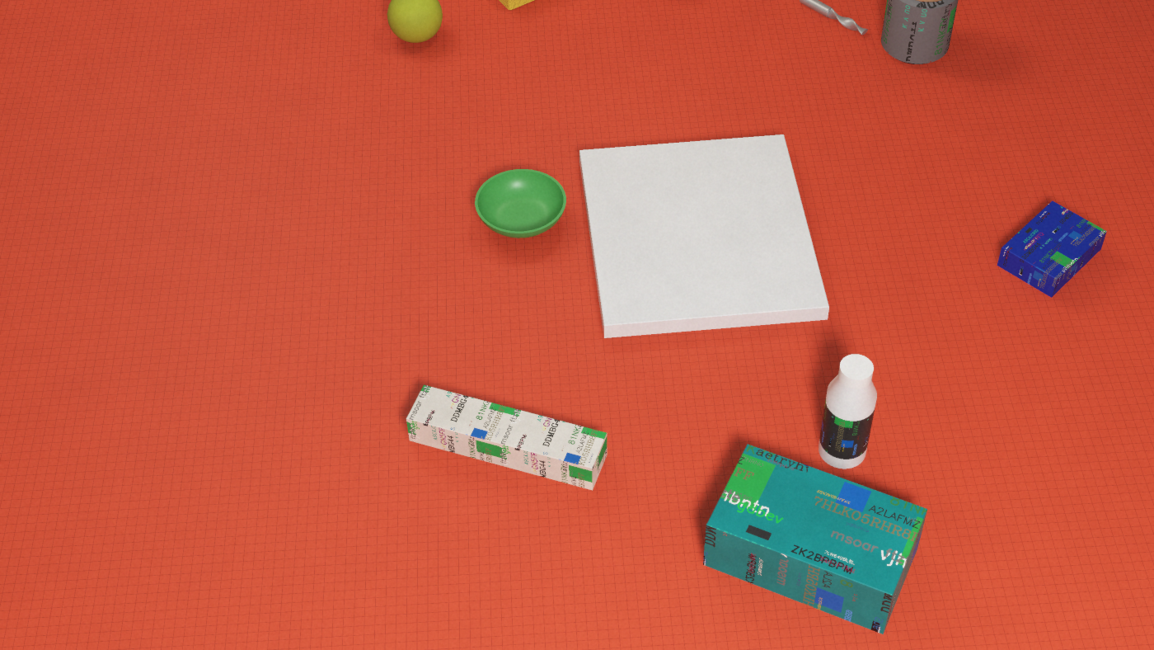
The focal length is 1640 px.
- more distant: the box located at <508, 436> or the bowl located at <520, 203>: The bowl.
- the box located at <508, 436> → the bowl located at <520, 203> length: 0.34 m.
- point <733, 264> depth value: 1.69 m.
- camera distance difference point <1034, 223> vs point <884, 615>: 0.31 m.
